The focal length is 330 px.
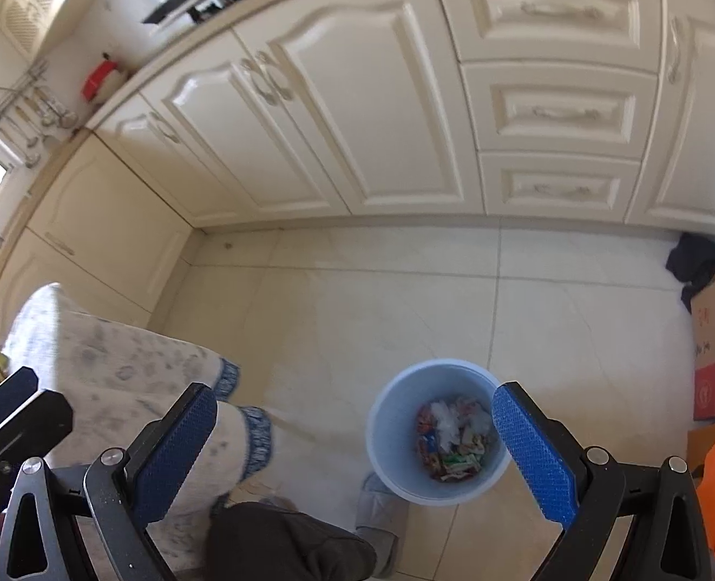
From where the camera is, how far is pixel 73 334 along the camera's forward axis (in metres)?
0.252

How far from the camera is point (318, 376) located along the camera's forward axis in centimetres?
88.6

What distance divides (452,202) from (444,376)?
47.3 centimetres

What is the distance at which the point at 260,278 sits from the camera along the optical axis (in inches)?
44.71

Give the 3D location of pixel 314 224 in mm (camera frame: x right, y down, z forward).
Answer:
(-148, -226, 1129)

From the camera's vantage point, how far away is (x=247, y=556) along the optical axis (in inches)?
10.21

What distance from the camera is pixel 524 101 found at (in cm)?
50.8

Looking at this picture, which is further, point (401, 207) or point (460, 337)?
point (401, 207)

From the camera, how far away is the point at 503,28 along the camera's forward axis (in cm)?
38.8

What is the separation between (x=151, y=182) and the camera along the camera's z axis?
3.530 feet

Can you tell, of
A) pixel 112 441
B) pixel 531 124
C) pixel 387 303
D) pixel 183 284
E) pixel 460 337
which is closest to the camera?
pixel 112 441

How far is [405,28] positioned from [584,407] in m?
0.853

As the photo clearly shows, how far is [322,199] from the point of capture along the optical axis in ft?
3.205

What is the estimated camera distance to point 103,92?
1.051 m

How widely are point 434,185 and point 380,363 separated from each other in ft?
1.556

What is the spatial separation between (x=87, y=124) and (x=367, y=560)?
1.465 m

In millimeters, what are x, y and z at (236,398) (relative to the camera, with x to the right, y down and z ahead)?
(-370, 333, 941)

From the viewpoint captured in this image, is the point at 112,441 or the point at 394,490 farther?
the point at 394,490

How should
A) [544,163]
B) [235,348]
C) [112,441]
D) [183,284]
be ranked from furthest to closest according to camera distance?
1. [183,284]
2. [235,348]
3. [544,163]
4. [112,441]

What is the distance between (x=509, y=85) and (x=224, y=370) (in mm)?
704

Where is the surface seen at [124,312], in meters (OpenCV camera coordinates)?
(-0.895, 0.088, 1.062)

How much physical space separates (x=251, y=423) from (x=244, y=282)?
0.881 metres

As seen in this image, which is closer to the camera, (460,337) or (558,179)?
(558,179)
